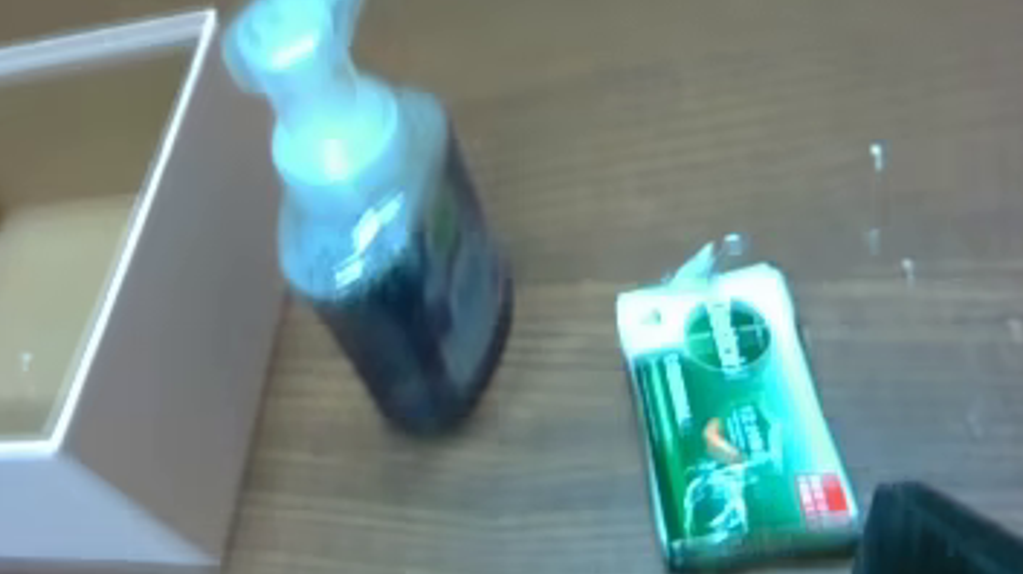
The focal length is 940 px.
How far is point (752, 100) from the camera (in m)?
0.396
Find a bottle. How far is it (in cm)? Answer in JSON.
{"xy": [383, 268], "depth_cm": 27.9}
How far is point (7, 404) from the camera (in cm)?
41.8
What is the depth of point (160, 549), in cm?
32.4
